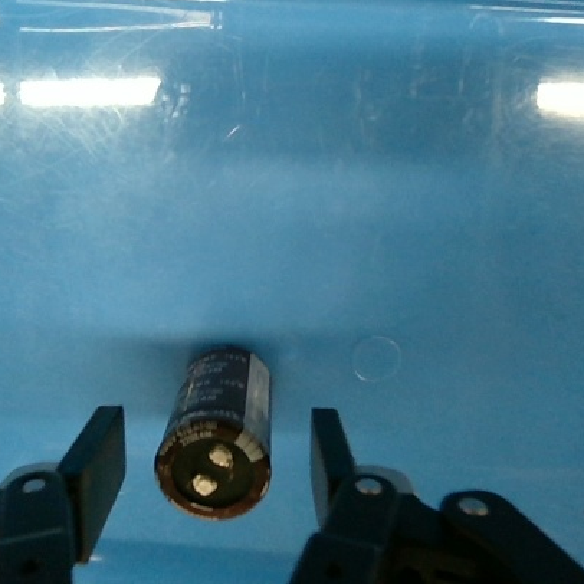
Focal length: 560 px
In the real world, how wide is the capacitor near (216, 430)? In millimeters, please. 28 mm
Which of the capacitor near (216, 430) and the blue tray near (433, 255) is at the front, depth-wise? the capacitor
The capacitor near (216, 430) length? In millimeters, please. 51 mm
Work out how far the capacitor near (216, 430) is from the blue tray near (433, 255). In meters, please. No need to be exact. 0.09 m
